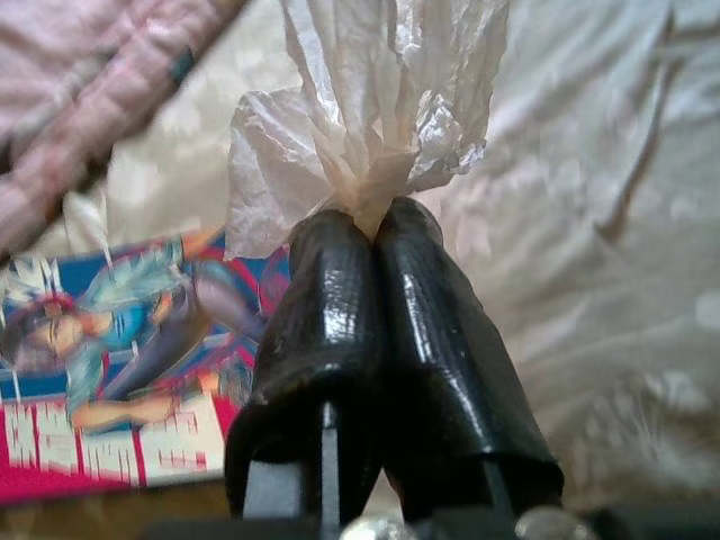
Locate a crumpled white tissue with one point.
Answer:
(371, 101)

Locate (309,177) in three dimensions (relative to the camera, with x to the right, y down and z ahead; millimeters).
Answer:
(-10, -19, 94)

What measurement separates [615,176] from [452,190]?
106 millimetres

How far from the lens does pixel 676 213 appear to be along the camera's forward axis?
0.906 feet

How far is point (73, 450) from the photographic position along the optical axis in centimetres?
24.8

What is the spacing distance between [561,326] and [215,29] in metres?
0.406

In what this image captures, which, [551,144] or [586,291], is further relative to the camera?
[551,144]

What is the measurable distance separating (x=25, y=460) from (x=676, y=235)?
398 millimetres

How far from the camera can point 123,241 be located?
12.76 inches

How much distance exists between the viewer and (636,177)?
29.2 cm

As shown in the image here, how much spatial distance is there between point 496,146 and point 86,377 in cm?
30.6

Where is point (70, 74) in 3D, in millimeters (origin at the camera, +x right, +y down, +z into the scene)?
(-252, -171, 387)

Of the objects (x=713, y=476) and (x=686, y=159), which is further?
(x=686, y=159)

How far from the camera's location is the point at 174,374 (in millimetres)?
260

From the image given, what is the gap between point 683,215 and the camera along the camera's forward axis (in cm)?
27.5

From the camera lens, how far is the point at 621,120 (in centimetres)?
31.3

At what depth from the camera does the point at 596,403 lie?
241mm
